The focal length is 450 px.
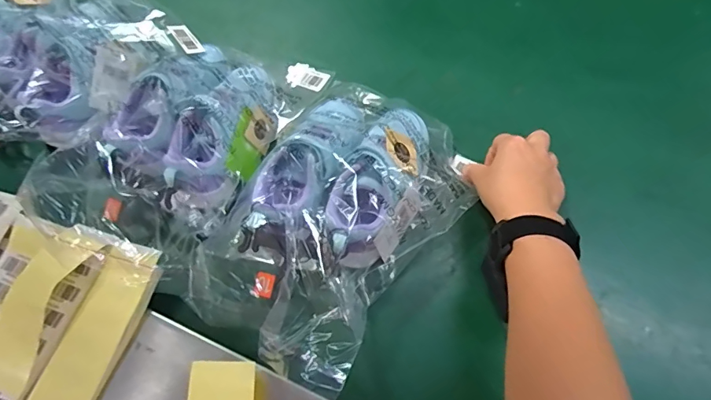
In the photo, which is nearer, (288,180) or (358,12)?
(288,180)

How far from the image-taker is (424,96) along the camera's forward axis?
583mm

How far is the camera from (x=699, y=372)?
405mm

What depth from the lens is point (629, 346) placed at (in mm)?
417

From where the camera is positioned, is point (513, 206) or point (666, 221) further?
point (666, 221)

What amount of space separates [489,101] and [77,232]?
1.577 ft

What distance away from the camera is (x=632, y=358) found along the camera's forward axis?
410 mm

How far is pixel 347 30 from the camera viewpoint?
0.63 m

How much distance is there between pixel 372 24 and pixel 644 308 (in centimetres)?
47.8

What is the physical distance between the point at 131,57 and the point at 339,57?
0.26 m

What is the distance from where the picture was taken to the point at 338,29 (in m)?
0.63

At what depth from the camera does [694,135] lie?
0.51 metres

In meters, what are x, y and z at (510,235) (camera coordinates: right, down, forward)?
(0.125, 0.028, 0.362)

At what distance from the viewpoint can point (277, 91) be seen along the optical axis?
522mm

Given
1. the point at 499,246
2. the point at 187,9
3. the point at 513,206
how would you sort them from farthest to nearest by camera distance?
1. the point at 187,9
2. the point at 513,206
3. the point at 499,246

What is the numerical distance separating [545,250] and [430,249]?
0.474 ft

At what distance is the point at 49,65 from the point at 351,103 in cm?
34.7

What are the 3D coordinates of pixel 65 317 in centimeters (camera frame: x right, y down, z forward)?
(-26.7, 10.8, 41.4)

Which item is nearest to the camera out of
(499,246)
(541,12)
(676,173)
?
(499,246)

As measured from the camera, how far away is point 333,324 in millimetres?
357

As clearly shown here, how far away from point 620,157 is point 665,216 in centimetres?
7.8

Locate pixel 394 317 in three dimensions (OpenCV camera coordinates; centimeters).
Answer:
(3.8, 11.4, 43.7)

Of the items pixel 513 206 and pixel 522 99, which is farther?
pixel 522 99
